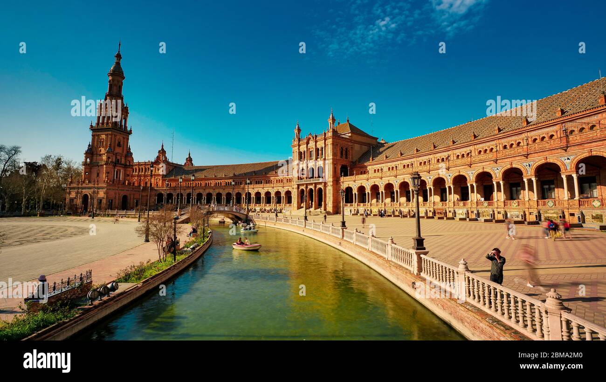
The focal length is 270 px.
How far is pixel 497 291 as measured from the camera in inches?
256

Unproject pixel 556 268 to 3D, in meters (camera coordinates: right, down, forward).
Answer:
(9.18, 2.80, 9.92)

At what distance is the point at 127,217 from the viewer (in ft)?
195

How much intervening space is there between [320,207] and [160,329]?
55.0 metres

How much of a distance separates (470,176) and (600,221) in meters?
15.2

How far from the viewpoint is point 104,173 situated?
77.8m

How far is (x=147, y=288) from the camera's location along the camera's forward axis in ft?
40.0

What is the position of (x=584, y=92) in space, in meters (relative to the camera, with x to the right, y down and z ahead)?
(32.88, -11.48, 31.95)

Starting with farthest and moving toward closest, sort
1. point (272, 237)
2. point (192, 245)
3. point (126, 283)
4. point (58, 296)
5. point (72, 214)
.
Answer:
point (72, 214) → point (272, 237) → point (192, 245) → point (126, 283) → point (58, 296)

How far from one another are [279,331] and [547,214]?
90.9 ft

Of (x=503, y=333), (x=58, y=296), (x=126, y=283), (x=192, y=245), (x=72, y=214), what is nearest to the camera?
(x=503, y=333)

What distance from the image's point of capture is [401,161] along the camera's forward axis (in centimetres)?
5203

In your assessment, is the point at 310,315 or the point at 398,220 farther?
the point at 398,220

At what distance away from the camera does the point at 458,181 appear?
3991 cm

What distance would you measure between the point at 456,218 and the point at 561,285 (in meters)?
26.5

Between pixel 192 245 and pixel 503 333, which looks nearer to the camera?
pixel 503 333

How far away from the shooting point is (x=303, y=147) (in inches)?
2653

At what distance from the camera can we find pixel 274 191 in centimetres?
7206

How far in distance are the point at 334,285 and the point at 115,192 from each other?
81295mm

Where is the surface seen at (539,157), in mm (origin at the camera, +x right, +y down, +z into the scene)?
(23614, -3310, 27391)

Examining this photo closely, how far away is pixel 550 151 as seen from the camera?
2631cm

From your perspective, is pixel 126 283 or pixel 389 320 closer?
pixel 389 320

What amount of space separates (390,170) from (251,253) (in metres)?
35.0
